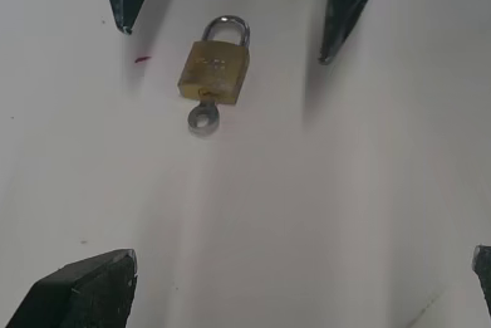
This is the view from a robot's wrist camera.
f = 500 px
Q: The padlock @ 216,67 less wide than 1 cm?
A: no
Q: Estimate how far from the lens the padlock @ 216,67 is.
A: approximately 7.6 in
